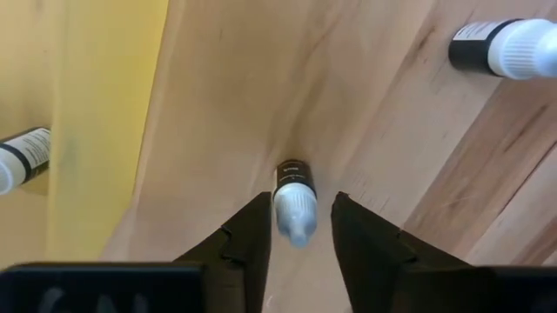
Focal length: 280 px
<question>In the camera on the hand, the small dark food coloring bottle at (507,48) is how much up or down from the gripper center line? Answer in mm. Count up as positive.</question>
<answer>58</answer>
<question>In order to align with the small dark food coloring bottle at (507,48), should the arm translate left or right?</question>
<answer>right</answer>
